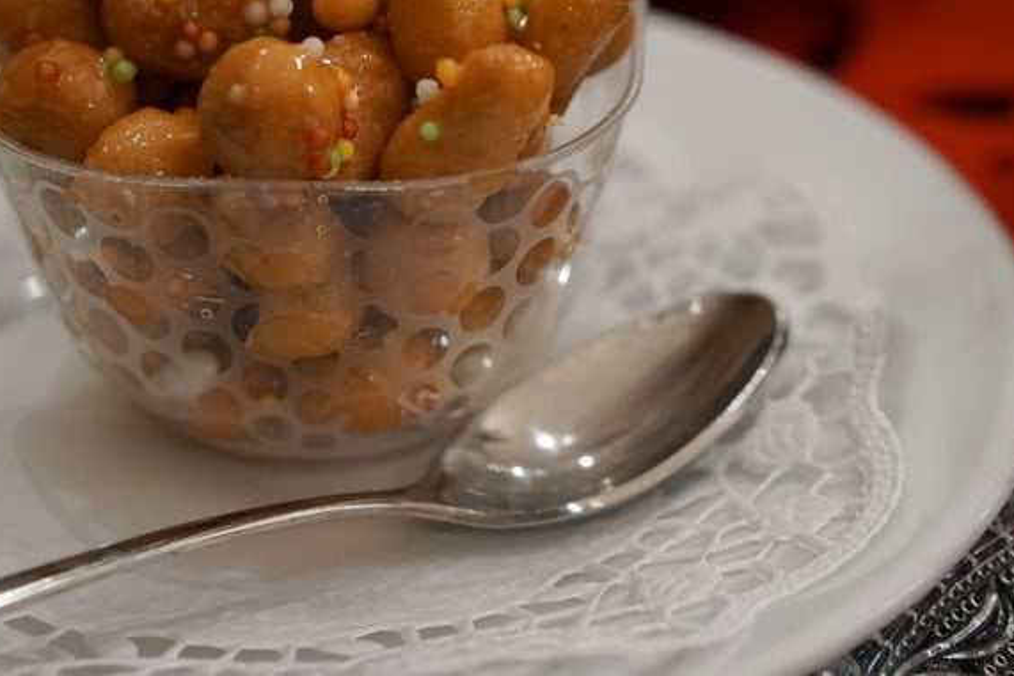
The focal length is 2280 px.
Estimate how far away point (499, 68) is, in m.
0.231
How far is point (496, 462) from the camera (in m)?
0.262
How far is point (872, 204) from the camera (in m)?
0.307
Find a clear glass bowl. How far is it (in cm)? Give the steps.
Position in the image: (311, 282)
Opposite edges: (50, 288), (567, 272)
Span in pixels = √((567 − 50)² + (288 − 272)²) = 517 px
True span ≈ 5.7 cm
Distance from the camera = focal length × true span ÷ span in pixels = 2280 × 5.7 ÷ 517 = 25.1 cm
